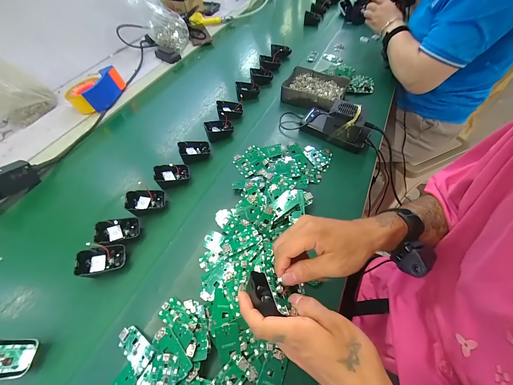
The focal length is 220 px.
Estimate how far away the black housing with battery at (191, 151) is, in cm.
50.2
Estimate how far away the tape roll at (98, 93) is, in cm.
64.6
